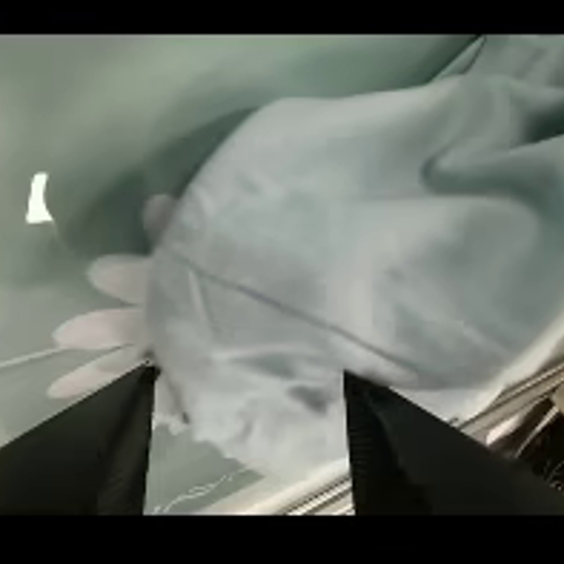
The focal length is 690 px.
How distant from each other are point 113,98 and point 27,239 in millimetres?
38

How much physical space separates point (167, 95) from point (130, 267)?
0.161ft

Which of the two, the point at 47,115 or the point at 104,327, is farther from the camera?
the point at 104,327

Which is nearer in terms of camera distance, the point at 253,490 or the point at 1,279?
the point at 1,279

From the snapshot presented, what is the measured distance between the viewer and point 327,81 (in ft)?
0.602

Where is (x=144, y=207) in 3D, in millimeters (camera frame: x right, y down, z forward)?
(-34, -19, 171)

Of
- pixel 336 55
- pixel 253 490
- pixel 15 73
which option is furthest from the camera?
pixel 253 490

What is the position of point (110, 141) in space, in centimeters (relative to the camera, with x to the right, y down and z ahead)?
(-3.8, -3.1, 15.2)

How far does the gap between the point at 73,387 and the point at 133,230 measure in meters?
0.055

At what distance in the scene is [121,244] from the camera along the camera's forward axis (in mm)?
174

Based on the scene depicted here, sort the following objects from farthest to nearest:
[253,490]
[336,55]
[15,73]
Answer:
[253,490], [336,55], [15,73]

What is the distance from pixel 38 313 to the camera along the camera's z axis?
17.1 cm

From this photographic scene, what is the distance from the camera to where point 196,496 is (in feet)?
0.975

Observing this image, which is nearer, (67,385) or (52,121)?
(52,121)

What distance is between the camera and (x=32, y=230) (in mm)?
154

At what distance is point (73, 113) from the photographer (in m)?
0.141

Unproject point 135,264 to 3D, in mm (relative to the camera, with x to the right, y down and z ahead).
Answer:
(-39, -5, 182)

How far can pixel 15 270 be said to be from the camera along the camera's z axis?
0.158 metres

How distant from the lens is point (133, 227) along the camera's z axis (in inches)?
6.81

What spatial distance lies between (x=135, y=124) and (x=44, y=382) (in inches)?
3.13

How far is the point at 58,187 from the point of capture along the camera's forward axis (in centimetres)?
15.1

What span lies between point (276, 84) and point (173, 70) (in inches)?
1.25

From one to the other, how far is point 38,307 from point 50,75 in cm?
6.1
